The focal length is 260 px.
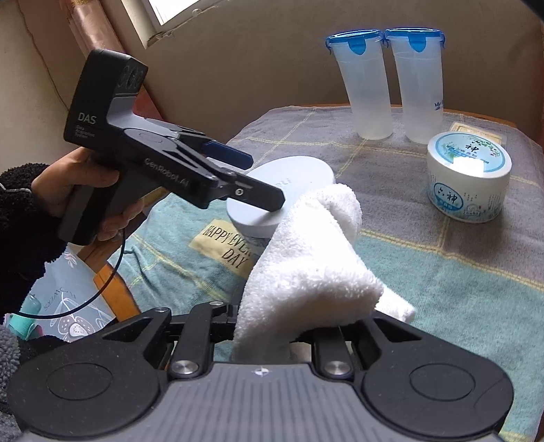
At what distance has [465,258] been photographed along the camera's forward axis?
0.180 m

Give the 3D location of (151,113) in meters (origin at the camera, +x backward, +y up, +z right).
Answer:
(-1.212, 0.594, -0.644)

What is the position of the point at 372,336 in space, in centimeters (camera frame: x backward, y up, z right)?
(-6.7, -3.3, 3.0)

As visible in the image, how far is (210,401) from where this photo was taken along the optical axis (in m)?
0.043

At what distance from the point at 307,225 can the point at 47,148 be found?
186.3cm

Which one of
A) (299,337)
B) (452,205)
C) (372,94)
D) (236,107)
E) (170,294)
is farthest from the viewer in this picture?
(236,107)

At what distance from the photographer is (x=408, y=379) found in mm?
47

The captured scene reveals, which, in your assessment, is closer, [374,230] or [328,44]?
[374,230]

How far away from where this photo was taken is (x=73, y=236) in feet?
0.651

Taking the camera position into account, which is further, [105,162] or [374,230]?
[374,230]

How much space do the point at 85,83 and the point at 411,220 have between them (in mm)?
306

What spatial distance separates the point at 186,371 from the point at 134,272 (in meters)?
0.320

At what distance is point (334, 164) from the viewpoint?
350mm

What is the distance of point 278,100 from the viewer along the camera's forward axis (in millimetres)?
842

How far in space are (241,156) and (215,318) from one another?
0.218 metres

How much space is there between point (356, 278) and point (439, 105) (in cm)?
33.3

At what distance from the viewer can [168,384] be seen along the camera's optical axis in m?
0.048

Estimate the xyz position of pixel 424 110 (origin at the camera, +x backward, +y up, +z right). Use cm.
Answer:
(-28.5, 15.2, 20.9)

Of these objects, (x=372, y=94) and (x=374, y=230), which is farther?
(x=372, y=94)

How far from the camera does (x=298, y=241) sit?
0.091 m

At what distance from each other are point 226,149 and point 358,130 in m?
0.226

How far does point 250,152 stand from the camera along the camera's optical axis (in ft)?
1.535

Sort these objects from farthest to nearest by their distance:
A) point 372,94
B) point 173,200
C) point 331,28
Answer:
point 331,28
point 173,200
point 372,94
